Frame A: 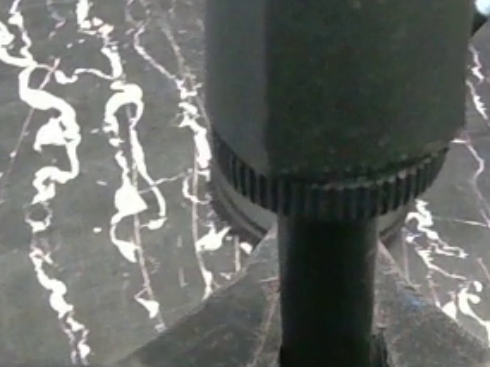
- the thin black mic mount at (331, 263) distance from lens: 8.4 centimetres.
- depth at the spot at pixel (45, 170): 40.1 centimetres.
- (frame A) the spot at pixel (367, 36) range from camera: 6.6 centimetres.
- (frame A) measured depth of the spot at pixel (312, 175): 7.2 centimetres.
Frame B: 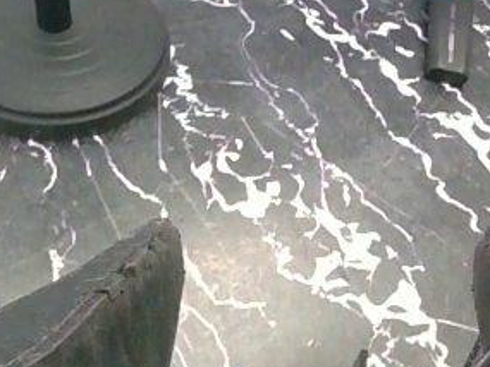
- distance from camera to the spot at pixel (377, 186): 36.6 centimetres.
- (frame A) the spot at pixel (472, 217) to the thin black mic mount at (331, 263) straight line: 34.4 centimetres.
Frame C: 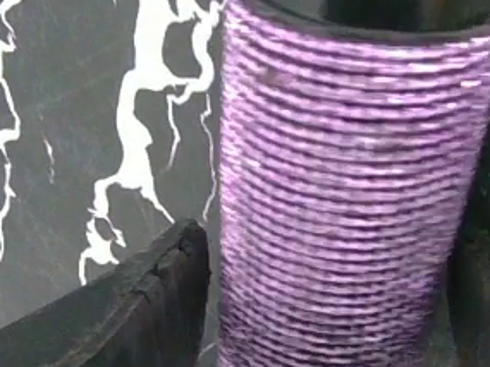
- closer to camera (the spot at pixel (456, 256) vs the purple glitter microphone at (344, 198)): The purple glitter microphone at (344, 198).
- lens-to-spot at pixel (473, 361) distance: 12.1 centimetres.
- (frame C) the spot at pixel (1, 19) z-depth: 17.6 centimetres.
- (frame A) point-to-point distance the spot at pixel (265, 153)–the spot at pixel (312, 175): 0.5 centimetres.
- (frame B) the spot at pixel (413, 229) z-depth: 35.3 centimetres.
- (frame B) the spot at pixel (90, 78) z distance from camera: 36.4 centimetres.
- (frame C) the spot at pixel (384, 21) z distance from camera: 9.5 centimetres.
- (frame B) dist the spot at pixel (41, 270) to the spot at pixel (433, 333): 16.9 centimetres.
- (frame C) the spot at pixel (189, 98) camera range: 16.2 centimetres.
